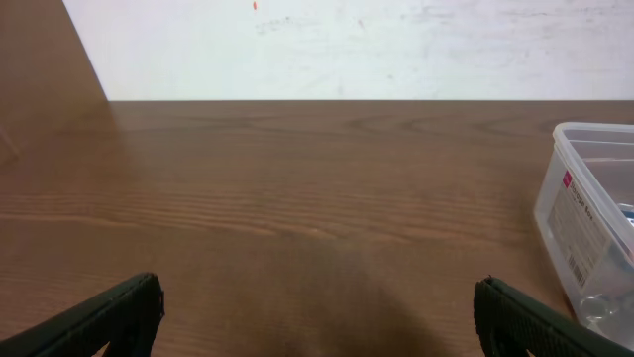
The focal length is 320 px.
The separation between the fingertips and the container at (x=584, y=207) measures 23.2 cm.
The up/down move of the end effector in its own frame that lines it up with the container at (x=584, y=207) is 4.6 cm down.
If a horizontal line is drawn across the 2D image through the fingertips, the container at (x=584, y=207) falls above it.
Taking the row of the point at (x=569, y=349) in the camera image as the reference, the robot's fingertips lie above it.
